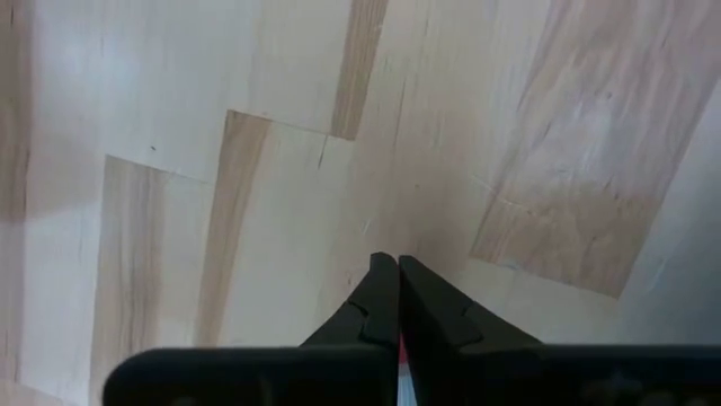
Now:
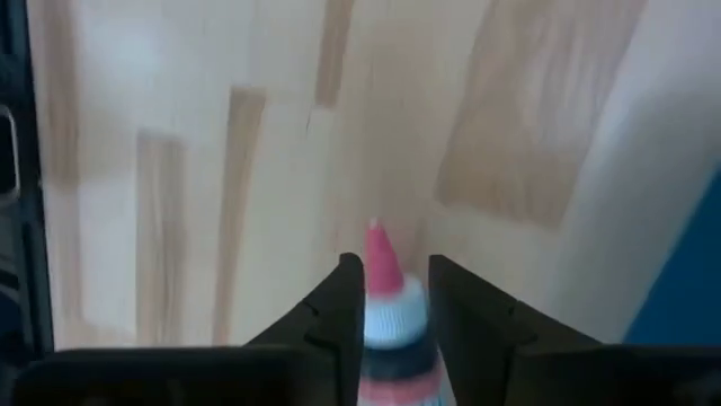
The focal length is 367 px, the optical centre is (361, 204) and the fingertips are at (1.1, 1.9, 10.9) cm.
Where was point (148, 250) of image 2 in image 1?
[110, 300]
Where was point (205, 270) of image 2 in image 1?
[181, 321]
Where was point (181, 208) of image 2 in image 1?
[156, 251]
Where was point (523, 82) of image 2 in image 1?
[586, 122]
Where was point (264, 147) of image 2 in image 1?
[264, 182]
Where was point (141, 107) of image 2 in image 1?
[112, 131]
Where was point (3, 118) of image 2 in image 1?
out of view
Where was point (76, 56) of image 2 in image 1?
[29, 66]
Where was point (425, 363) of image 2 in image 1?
out of view
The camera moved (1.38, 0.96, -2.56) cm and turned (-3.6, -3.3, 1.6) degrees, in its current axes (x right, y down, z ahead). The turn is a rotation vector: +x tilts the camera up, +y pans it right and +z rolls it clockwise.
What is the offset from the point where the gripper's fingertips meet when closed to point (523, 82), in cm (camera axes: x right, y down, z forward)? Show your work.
Match in image 1: (586, 122)
Lens distortion: small
With the camera's turn undone = (586, 122) rotated by (3.6, 3.3, -1.6) degrees = (618, 87)
Parallax in x = 618 − 523 = 95 px
Pixels from centre = 618 − 361 = 257 px
Depth = (focal length × move right − pixels from centre × move ahead) ÷ parallax = (367 × 1.38 − 257 × (-2.56)) ÷ 95 = (506.46 − (-657.92)) ÷ 95 = 1164.38 ÷ 95 = 12.3 cm
Right of the camera = (x − centre x) × depth ÷ focal length = (523 − 361) × 12.3 ÷ 367 = 5.4 cm
Down from the camera = (y − centre y) × depth ÷ focal length = (82 − 204) × 12.3 ÷ 367 = -4.1 cm
From the fingertips = (right, down, depth) − fingertips = (5.4, -4.1, 12.3) − (1.1, 1.9, 10.9) = (4.3, -6.0, 1.4) cm
Between the fingers? no
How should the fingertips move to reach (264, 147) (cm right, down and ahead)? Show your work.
Match in image 1: (264, 182)
Lens distortion: small
With the camera's turn undone = (264, 182) rotated by (3.6, 3.3, -1.6) degrees = (285, 162)
Parallax in x = 285 − 264 = 21 px
Pixels from centre = 285 − 361 = -76 px
Depth = (focal length × move right − pixels from centre × move ahead) ÷ parallax = (367 × 1.38 − (-76) × (-2.56)) ÷ 21 = (506.46 − 194.56) ÷ 21 = 311.9 ÷ 21 = 14.9 cm
Right of the camera = (x − centre x) × depth ÷ focal length = (264 − 361) × 14.9 ÷ 367 = -3.9 cm
Down from the camera = (y − centre y) × depth ÷ focal length = (147 − 204) × 14.9 ÷ 367 = -2.3 cm
From the fingertips = (right, down, depth) − fingertips = (-3.9, -2.3, 14.9) − (1.1, 1.9, 10.9) = (-5.0, -4.2, 4.0) cm
Between the fingers? no
